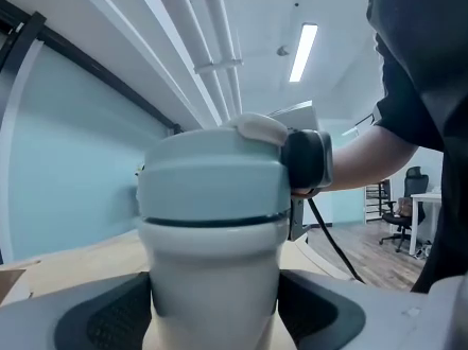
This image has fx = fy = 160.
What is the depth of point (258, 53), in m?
2.076
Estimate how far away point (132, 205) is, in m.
1.236
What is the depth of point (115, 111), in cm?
102.9
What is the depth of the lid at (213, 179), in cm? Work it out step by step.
True size ≈ 3.4 cm
Edge pixels: (211, 130), (215, 224)
Apparent size = √((215 - 211)² + (224 - 130)²) = 94 px
Distance from the camera = focal length · true size / apparent size = 160 · 3.4 / 94 = 5.8 cm
